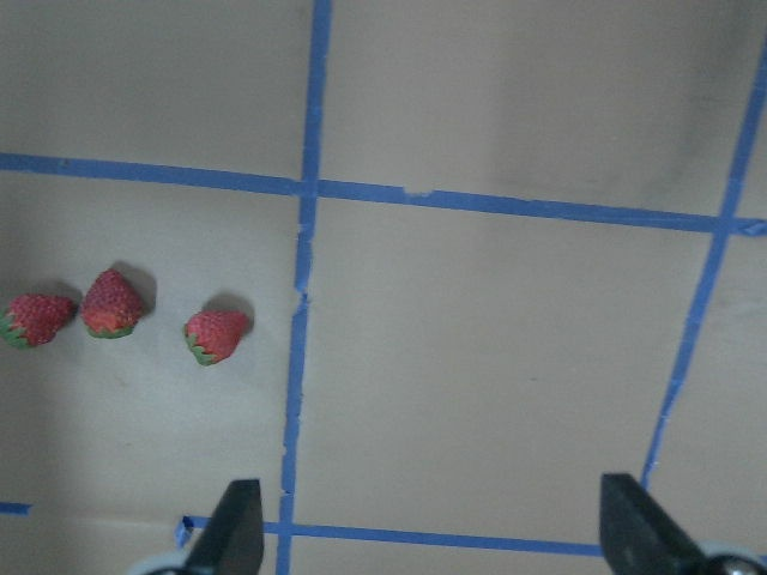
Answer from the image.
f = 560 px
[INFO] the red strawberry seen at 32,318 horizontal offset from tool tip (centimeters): left by 21.3
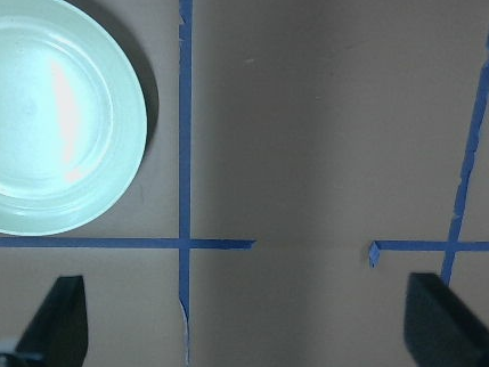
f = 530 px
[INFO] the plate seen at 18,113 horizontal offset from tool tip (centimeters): left by 16.7
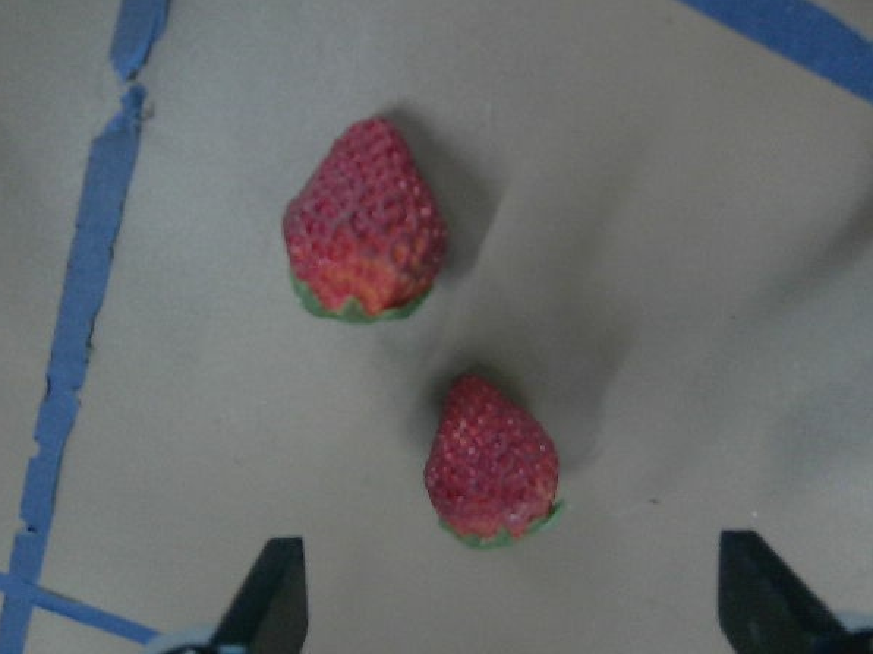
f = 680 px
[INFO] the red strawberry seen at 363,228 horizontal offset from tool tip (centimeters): left by 2.8
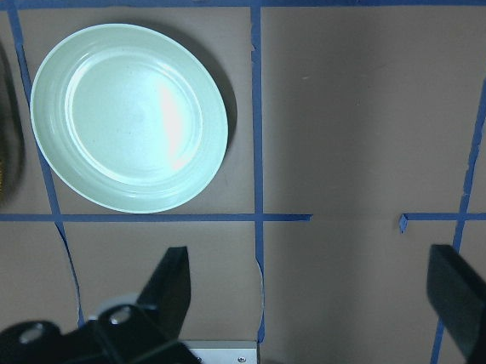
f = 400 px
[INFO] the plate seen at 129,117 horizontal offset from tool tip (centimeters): left by 17.4
